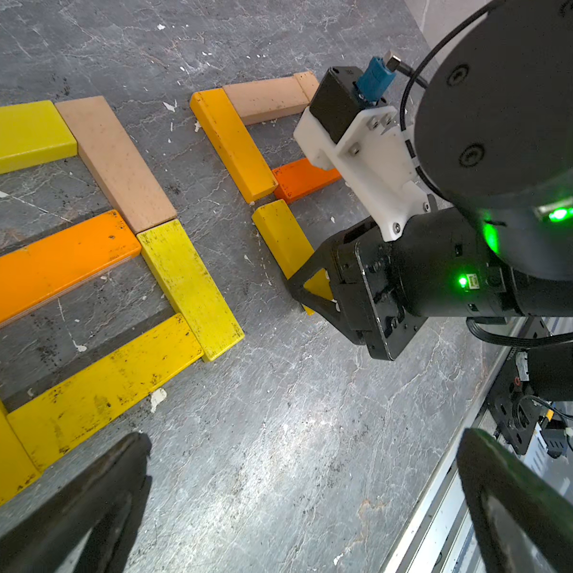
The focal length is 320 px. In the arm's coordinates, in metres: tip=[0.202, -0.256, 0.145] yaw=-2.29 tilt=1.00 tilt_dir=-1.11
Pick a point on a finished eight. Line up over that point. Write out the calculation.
Finished eight: pixel (191, 288)
Going straight down, the gripper lands at: (196, 440)
Error right in the image ≈ -0.020 m
Error up in the image ≈ 0.085 m
Image right, in the arm's axes = (cos(yaw), sin(yaw)) = (cos(-2.29), sin(-2.29)) = (-0.659, -0.752)
Image up, in the arm's axes = (-sin(yaw), cos(yaw)) = (0.752, -0.659)
Move = error right × image right + error up × image up = -0.020 × (-0.659, -0.752) + 0.085 × (0.752, -0.659) = (0.077, -0.041) m
New position = tip + move = (0.202, -0.256) + (0.077, -0.041) = (0.279, -0.297) m
Length of the move = √(0.077² + (-0.041)²) = 0.087 m
Lined up before the move (within 0.02 m)? 0.087 ≥ 0.02, so no
